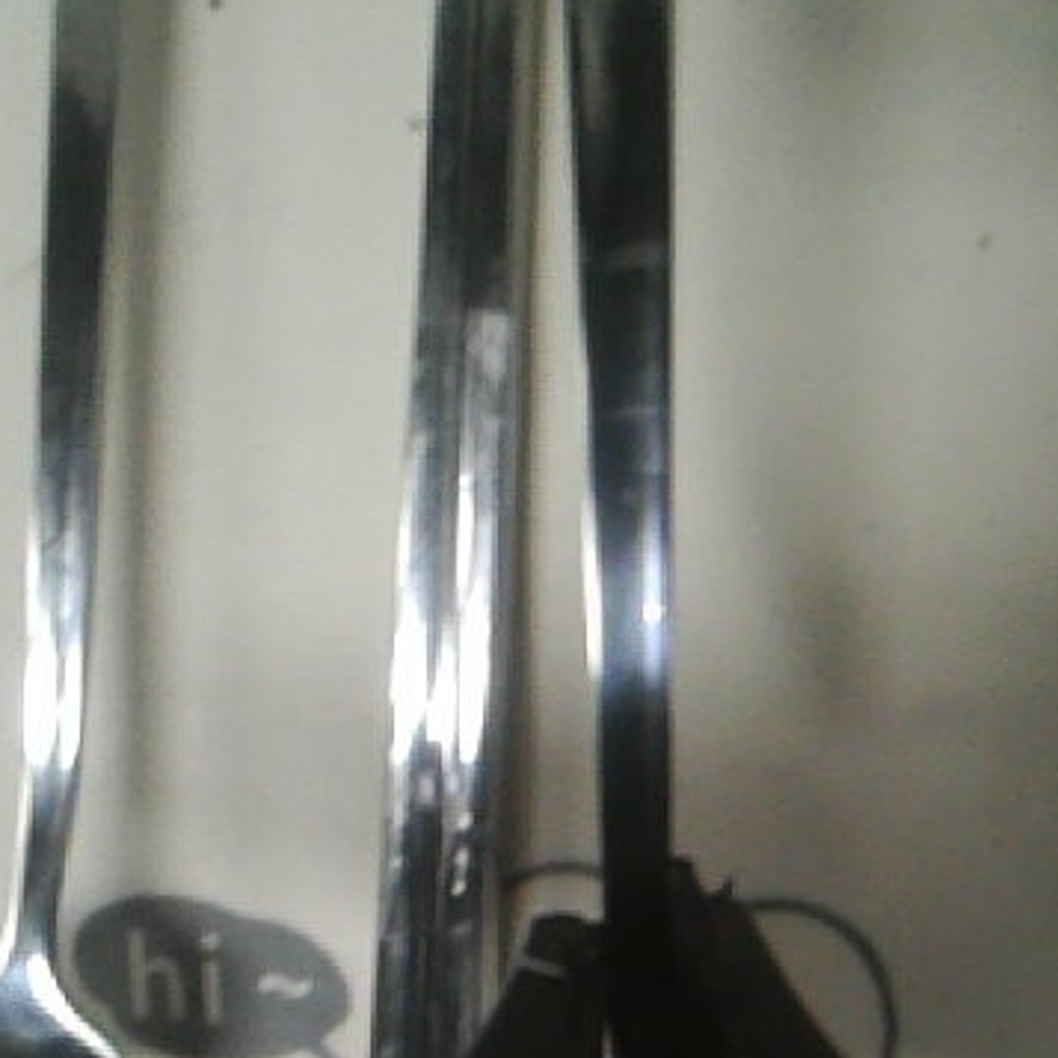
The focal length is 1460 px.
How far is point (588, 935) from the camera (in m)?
0.109
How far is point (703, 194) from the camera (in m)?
0.136
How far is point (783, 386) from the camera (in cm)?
13.8
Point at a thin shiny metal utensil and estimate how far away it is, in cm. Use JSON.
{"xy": [440, 893], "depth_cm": 15.2}
